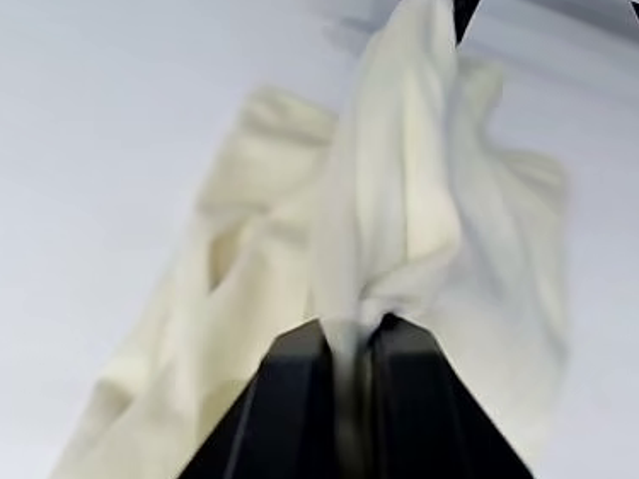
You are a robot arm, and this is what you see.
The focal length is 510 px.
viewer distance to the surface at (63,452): 15.3 cm
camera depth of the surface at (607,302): 23.1 cm
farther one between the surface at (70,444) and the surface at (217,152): The surface at (217,152)
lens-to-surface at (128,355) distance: 17.8 cm
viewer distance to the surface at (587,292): 23.3 cm
